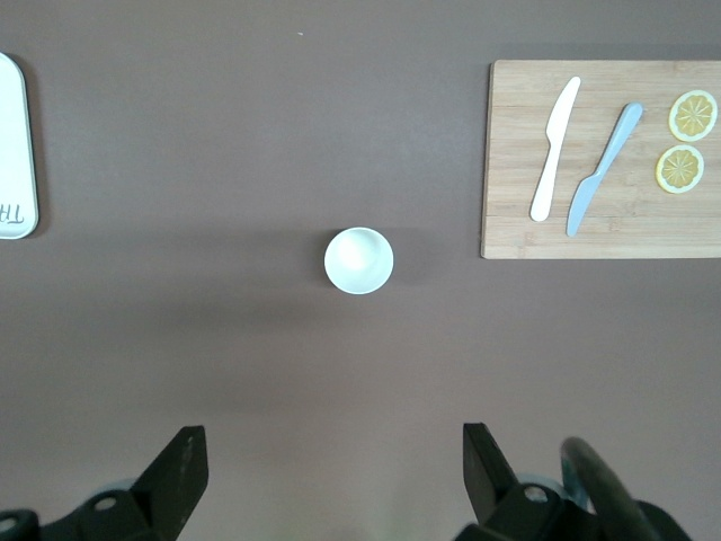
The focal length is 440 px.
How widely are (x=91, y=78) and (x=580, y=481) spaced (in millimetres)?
624

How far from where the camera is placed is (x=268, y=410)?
607 millimetres

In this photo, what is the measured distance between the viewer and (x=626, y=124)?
529 mm

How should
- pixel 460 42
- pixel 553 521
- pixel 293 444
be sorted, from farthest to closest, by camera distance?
pixel 293 444
pixel 460 42
pixel 553 521

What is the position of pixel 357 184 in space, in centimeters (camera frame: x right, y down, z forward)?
(-0.7, -11.1, 54.9)

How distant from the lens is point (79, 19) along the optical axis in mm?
504

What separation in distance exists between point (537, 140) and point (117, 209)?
0.531 m

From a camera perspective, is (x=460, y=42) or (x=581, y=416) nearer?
(x=460, y=42)

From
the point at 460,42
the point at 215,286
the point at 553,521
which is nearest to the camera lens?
the point at 553,521

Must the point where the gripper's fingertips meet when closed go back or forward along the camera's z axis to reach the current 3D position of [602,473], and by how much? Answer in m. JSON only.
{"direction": "back", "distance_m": 0.055}

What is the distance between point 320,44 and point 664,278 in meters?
0.540

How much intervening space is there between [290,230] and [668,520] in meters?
0.504

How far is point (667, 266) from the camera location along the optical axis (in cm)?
58.0

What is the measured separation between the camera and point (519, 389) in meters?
0.611

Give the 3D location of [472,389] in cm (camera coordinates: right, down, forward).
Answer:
(15.3, 16.4, 60.9)

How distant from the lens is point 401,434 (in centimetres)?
62.0

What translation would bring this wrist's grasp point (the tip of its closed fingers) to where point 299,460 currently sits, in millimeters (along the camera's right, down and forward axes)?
(-81, 210, 459)

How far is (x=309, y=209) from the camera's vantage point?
55.4 cm

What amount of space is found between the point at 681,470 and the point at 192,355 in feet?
2.395

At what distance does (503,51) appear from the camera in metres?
0.522

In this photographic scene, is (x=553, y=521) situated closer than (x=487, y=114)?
Yes

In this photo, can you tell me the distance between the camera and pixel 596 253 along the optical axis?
564 mm

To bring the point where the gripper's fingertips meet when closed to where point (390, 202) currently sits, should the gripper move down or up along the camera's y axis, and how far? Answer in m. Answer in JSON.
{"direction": "up", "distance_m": 0.149}

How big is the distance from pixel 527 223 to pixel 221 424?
495 millimetres

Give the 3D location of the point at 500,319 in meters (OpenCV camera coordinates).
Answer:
(0.186, 0.064, 0.590)

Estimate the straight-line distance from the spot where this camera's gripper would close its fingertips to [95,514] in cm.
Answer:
8.2
